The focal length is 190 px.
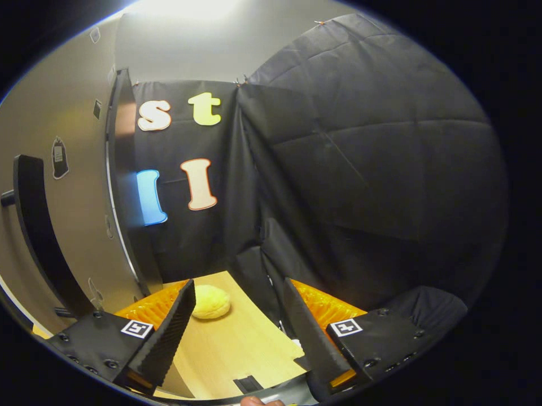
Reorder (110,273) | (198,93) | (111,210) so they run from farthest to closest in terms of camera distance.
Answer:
1. (198,93)
2. (111,210)
3. (110,273)

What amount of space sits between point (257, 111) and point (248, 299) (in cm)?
104.7

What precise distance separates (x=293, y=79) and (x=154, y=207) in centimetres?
93.8

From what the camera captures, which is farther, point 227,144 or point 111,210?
point 227,144

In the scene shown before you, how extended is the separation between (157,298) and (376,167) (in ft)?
1.87

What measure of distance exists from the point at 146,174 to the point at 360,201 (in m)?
0.93

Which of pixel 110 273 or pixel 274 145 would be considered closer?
pixel 110 273

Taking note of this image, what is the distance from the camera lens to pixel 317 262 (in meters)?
0.77

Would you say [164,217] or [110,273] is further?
[164,217]

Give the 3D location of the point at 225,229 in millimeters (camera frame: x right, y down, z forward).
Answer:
(-268, 178, 1041)

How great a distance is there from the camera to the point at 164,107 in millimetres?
752

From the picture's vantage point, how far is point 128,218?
1.104 ft

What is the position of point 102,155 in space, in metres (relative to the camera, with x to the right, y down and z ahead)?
(-0.332, -0.117, 0.233)

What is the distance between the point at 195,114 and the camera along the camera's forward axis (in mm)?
874

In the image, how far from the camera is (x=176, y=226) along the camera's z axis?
0.86 meters

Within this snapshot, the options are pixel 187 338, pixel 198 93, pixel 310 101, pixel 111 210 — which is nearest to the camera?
pixel 111 210

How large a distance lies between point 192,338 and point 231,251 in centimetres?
67.3

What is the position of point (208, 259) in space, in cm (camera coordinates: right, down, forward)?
(-36.4, 38.9, 98.7)

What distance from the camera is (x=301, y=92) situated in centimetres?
59.4

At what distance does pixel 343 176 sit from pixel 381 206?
0.17 meters

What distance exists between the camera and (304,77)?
55.1 centimetres

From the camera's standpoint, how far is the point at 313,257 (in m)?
0.78

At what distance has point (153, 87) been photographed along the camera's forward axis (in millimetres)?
686
